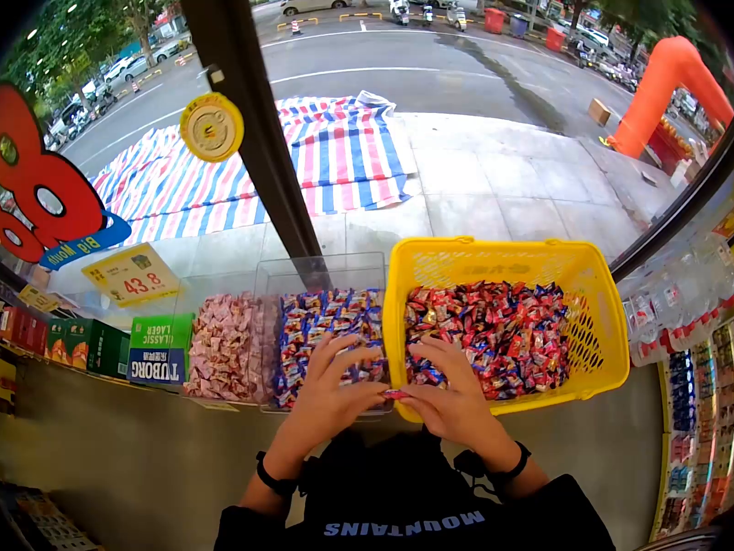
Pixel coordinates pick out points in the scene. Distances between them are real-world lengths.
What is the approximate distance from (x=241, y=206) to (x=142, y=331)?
174.6 cm

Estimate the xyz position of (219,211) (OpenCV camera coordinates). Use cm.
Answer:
(-132.0, -58.5, 223.6)

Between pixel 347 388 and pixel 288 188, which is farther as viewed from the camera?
pixel 288 188

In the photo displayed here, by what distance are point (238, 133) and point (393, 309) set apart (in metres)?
0.333

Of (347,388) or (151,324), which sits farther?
(151,324)

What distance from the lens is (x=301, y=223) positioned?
0.584 metres

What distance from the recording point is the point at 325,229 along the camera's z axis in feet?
6.784

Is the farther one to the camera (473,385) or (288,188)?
(288,188)

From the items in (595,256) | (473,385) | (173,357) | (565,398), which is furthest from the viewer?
(173,357)

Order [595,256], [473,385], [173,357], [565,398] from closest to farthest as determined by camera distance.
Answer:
[473,385], [565,398], [595,256], [173,357]

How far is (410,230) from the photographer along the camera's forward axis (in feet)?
6.417

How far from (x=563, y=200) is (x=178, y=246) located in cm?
367.1

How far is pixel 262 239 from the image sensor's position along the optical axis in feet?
6.818

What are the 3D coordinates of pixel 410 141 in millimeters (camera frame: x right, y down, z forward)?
(431, -1339, 2567)

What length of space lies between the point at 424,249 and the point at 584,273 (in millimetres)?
391

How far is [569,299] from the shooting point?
55.4 cm

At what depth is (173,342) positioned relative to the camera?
0.693 metres

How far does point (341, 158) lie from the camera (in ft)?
8.147

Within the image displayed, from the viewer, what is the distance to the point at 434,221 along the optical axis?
2.042 m

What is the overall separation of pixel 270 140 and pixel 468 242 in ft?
1.245

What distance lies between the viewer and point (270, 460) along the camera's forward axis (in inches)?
12.01

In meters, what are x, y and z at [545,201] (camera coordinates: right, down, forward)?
(1.709, -0.723, 2.241)

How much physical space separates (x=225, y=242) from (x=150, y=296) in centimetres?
149.5
